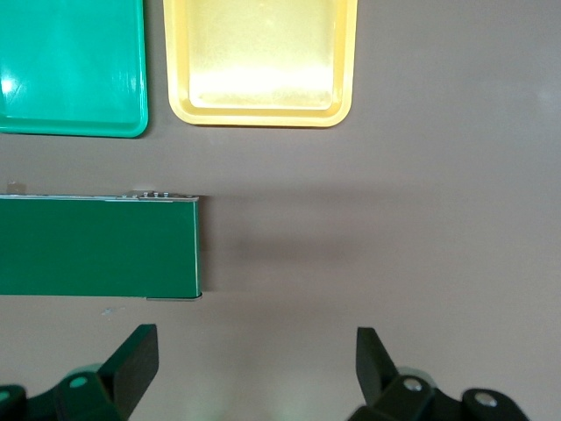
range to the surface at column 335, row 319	60.4 cm
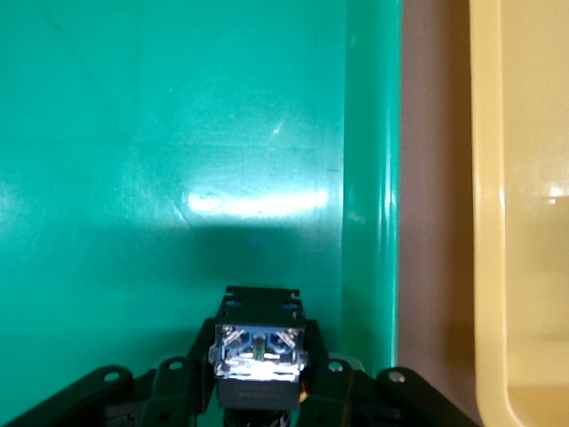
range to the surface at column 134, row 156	17.3 cm
